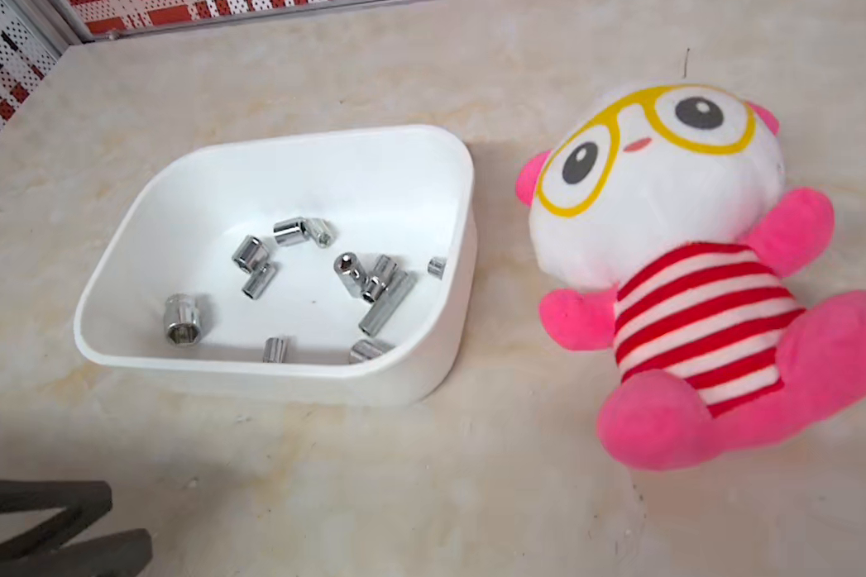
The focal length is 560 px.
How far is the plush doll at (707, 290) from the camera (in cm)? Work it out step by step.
True span ≈ 16.6 cm
Opposite edges: (613, 101), (782, 439)
Apparent span = √((782 − 613)² + (439 − 101)²) = 378 px
Depth = focal length × true span / apparent span = 560 × 16.6 / 378 = 24.6 cm
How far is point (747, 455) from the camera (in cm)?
26.6
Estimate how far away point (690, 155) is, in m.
0.25
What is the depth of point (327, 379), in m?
0.27
